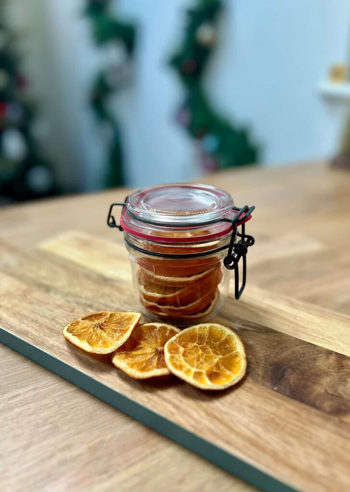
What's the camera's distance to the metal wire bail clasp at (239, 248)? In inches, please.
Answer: 18.3 inches or so.
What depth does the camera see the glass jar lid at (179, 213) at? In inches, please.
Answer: About 18.0 inches.
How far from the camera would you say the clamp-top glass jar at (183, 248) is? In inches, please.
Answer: Estimated at 17.9 inches.
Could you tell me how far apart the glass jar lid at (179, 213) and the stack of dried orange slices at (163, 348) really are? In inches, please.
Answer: Looks like 3.4 inches.
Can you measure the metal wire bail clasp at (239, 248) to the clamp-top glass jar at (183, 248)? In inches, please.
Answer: Roughly 1.5 inches in a straight line.
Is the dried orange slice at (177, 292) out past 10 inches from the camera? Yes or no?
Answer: Yes
